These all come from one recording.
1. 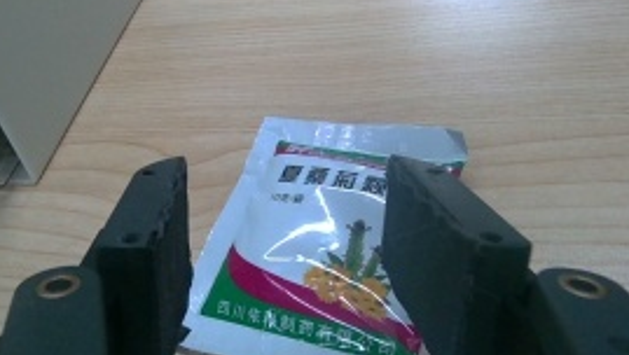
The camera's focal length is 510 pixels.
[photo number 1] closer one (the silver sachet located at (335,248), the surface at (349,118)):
The silver sachet located at (335,248)
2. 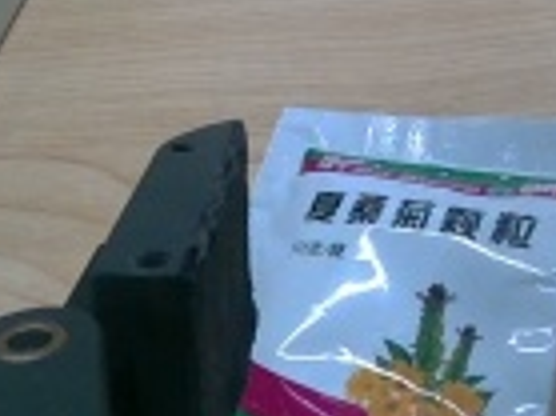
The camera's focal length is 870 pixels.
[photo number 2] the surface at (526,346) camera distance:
13.7 cm
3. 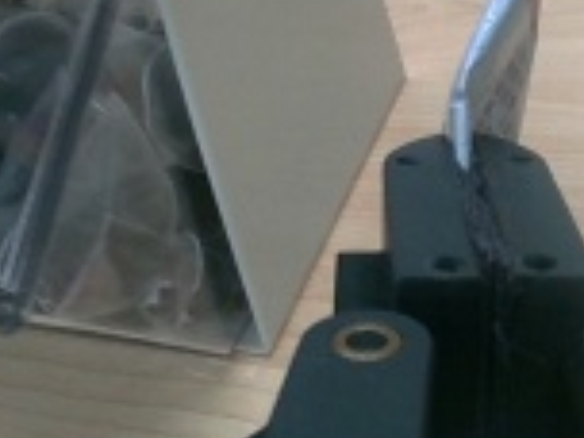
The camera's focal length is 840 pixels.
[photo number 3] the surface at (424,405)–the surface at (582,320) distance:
2.3 cm
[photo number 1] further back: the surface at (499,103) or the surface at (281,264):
The surface at (499,103)
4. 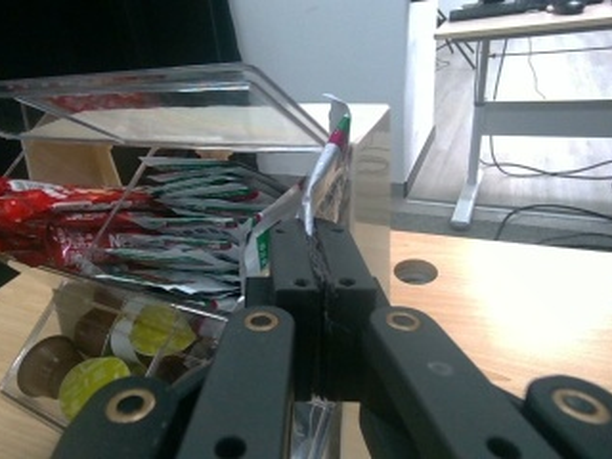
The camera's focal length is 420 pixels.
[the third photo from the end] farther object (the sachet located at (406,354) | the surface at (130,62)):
The surface at (130,62)
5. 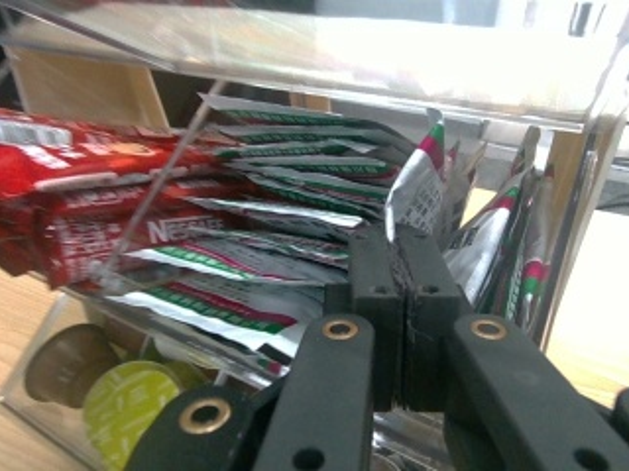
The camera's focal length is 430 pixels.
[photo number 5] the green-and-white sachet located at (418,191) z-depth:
10.1 cm
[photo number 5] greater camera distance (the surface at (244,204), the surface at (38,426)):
The surface at (38,426)
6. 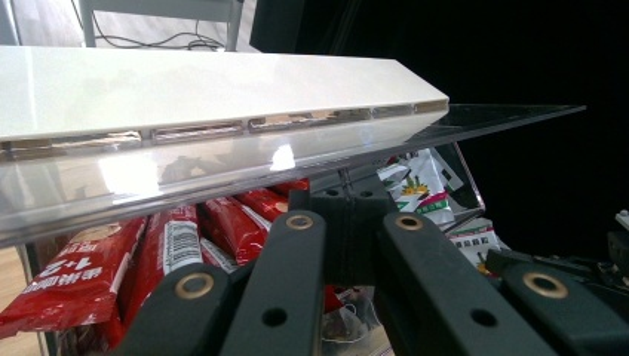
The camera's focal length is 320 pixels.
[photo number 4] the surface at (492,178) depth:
205.3 cm
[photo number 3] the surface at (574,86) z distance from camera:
27.9 cm
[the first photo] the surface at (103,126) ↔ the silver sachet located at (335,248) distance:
11.8 cm
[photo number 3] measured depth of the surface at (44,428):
25.8 cm
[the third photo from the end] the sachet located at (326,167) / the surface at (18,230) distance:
18.6 cm
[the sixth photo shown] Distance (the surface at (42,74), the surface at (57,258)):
8.1 cm
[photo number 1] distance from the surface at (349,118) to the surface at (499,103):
4.9 cm
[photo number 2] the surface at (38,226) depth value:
19.7 cm
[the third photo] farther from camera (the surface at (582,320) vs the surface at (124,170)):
The surface at (124,170)
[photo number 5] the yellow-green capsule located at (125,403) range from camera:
23.4 cm
